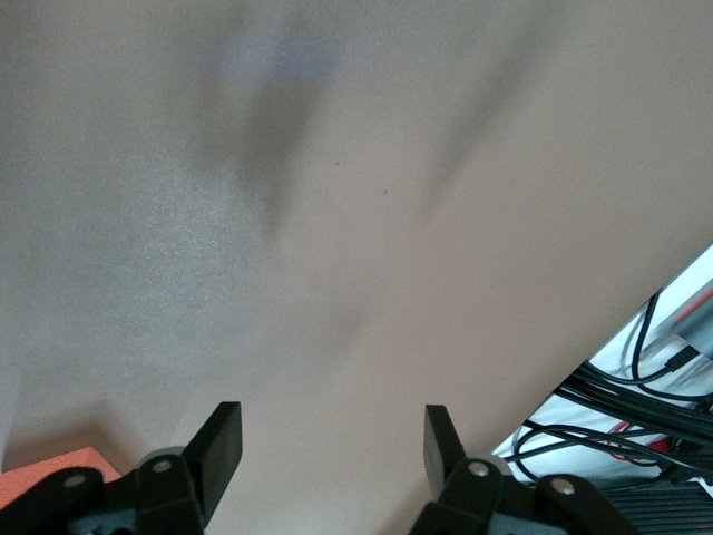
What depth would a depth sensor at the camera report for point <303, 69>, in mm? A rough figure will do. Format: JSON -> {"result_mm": 171}
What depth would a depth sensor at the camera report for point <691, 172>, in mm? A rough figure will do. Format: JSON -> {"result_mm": 227}
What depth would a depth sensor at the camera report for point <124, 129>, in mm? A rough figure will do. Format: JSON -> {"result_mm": 172}
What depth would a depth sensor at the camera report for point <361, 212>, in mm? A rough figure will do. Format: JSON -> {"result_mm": 209}
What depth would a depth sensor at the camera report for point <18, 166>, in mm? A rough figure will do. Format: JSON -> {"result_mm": 173}
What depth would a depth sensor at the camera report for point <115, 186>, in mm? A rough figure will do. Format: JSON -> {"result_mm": 184}
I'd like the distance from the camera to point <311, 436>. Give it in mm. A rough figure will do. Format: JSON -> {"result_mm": 293}
